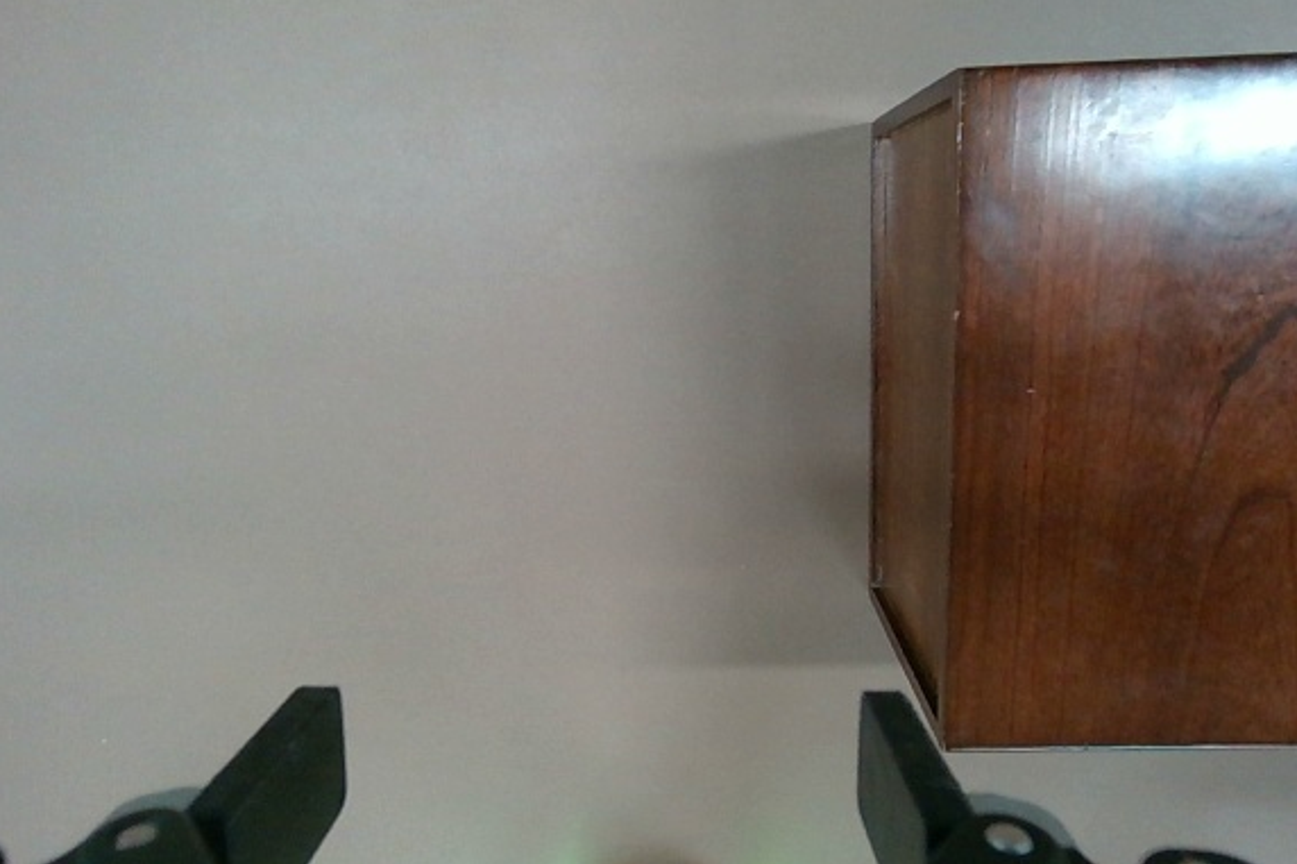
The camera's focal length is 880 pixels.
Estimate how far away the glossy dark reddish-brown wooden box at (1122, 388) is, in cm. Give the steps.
Actual size ~ 33.8 cm
Edge pixels: (1122, 64), (1122, 742)
Size in pixels = 742 - 64 = 678 px
Depth = focal length * actual size / size in pixels = 880 * 33.8 / 678 = 43.9 cm
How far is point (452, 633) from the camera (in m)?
0.70
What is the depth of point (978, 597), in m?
0.45
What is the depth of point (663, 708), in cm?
69.9
